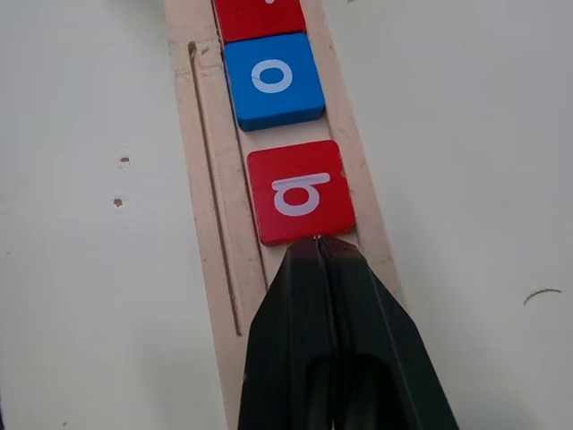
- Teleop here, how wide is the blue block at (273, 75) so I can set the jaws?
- roughly 3.0 centimeters
